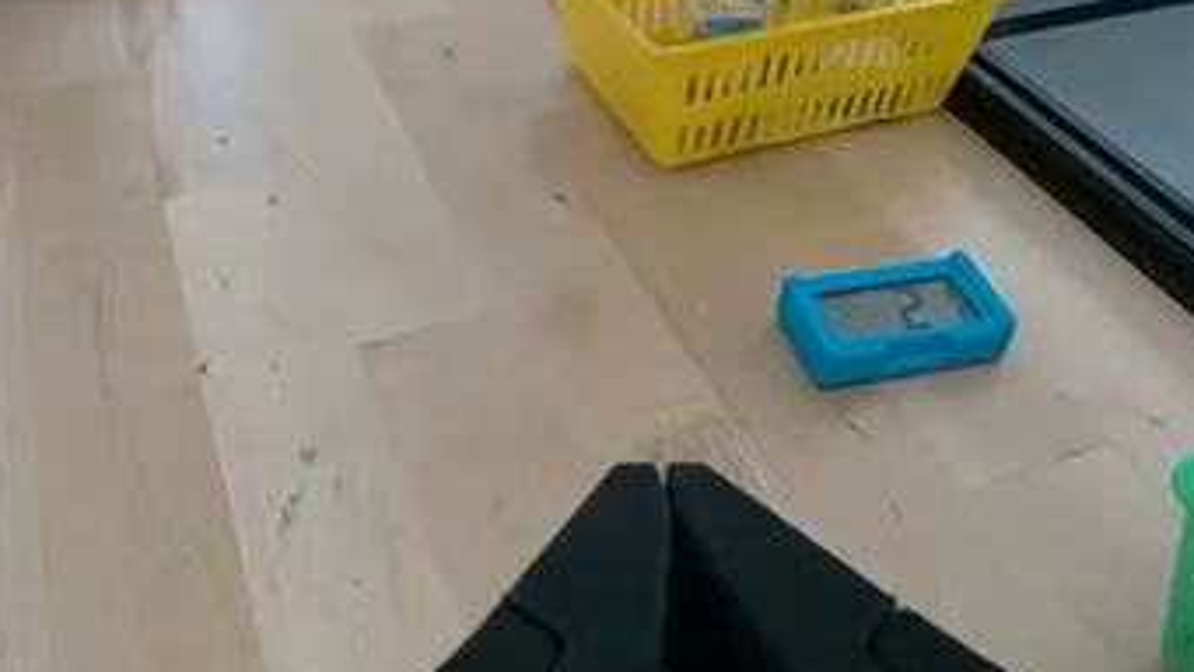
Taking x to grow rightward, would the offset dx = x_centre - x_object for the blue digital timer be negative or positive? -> Negative.
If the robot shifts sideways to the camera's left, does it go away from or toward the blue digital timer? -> Away from.
